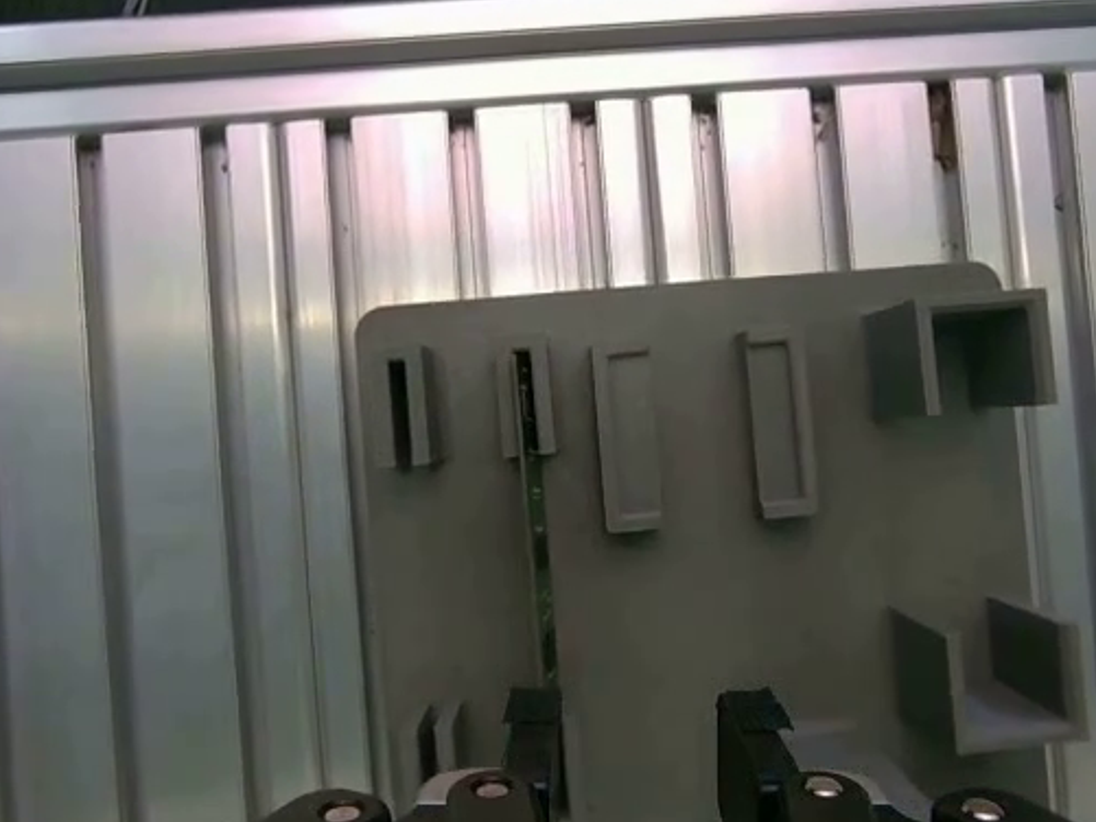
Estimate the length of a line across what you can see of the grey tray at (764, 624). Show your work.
True span ≈ 20.8 cm
Edges: (367, 619), (1024, 566)
Apparent span = √((1024 − 367)² + (619 − 566)²) = 659 px
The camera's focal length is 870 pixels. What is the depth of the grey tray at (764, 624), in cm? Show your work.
Distance from the camera = focal length × true span / apparent span = 870 × 20.8 / 659 = 27.5 cm
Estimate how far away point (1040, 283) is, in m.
0.29
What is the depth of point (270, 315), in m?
0.28
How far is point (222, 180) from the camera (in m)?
0.28
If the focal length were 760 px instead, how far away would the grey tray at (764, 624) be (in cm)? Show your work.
Distance from the camera = focal length × true span / apparent span = 760 × 20.8 / 659 = 24.0 cm
